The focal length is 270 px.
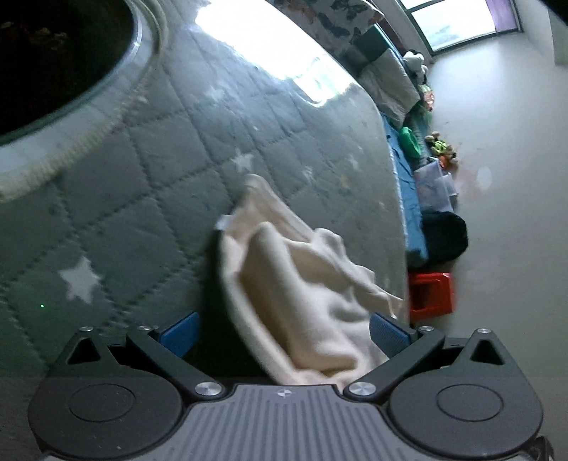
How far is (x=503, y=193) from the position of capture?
58.50 inches

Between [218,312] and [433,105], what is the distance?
2783mm

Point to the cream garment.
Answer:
[302, 284]

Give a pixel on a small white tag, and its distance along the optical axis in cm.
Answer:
[224,222], 18.5 cm

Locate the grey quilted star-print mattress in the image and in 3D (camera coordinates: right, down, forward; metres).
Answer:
(149,199), at (-0.085, -0.032, 0.149)

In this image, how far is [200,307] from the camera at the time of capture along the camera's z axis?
0.534 ft

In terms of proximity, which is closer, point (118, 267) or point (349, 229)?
point (118, 267)

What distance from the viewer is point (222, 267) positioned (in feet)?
0.573

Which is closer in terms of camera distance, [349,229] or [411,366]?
[411,366]

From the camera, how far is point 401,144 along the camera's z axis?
179.3 centimetres

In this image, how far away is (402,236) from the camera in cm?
46.6

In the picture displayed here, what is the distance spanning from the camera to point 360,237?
1.105ft

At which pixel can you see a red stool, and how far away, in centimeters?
(431,293), 155.4 centimeters

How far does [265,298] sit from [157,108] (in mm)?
160

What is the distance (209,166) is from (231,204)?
0.110 ft

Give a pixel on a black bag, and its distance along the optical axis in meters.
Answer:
(444, 238), 1.611 meters

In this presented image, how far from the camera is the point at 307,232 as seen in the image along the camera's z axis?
21.7 centimetres

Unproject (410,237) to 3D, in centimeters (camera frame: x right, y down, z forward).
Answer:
(76.8, -6.9, 147.0)

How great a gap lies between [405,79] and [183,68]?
2125mm

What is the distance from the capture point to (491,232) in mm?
1536

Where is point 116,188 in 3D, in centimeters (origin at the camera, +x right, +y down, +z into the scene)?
(-10.2, -3.7, 13.4)

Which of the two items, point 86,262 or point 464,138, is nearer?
point 86,262
